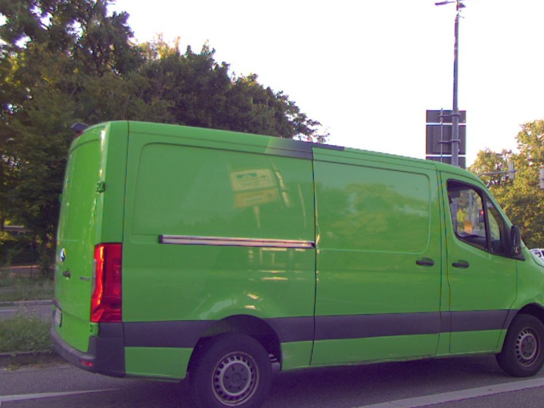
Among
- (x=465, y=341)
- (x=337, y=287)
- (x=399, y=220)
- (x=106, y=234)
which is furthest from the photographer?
(x=465, y=341)

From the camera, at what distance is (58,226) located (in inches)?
208

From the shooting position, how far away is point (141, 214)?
4.62 meters

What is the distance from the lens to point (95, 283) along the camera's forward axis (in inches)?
176

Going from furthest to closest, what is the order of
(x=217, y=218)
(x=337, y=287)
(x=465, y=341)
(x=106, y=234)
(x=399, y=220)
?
1. (x=465, y=341)
2. (x=399, y=220)
3. (x=337, y=287)
4. (x=217, y=218)
5. (x=106, y=234)

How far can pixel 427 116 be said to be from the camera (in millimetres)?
32684

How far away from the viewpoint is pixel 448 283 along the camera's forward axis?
20.0 feet

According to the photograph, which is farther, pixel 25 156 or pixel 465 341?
pixel 25 156

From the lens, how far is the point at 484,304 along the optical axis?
20.7 ft

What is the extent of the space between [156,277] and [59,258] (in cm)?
98

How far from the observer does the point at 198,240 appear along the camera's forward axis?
15.8ft

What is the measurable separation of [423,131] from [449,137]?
62.6 inches

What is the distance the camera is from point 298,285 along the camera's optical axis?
520 cm

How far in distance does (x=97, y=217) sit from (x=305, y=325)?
6.39 ft

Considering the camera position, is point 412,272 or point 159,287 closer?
point 159,287

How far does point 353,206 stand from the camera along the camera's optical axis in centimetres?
559

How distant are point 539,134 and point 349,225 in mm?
76955

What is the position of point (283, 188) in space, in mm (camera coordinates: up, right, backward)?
(127, 104, -5261)

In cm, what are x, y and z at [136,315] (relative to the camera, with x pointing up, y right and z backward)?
(-81, -102, -453)

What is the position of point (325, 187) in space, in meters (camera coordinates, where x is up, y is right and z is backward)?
(0.14, 0.49, -5.47)

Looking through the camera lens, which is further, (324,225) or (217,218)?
(324,225)

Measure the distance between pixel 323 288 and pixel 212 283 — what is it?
1.06 m

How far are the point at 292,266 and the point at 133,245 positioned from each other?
140 cm
